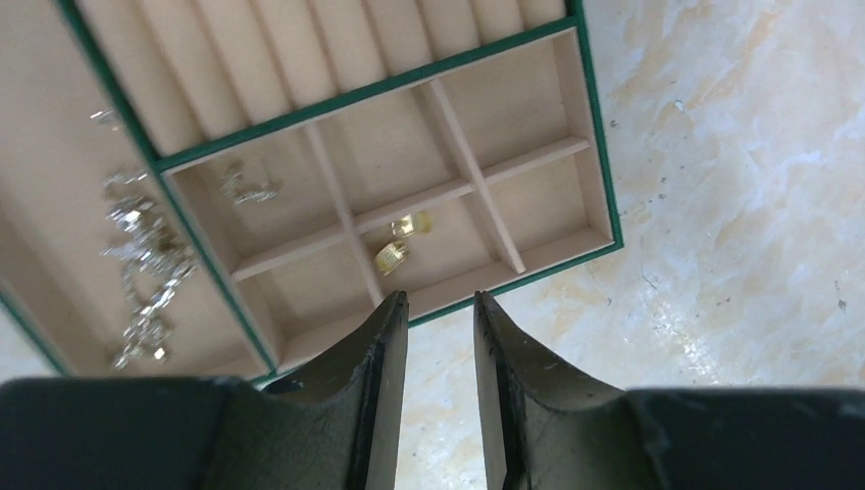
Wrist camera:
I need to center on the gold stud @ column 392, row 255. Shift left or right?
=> Easy: left.
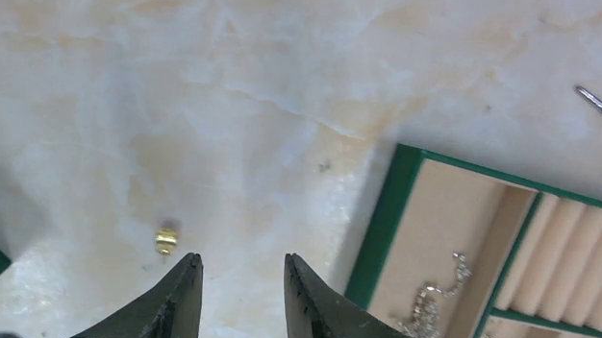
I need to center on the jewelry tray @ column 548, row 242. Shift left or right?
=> Easy: right.
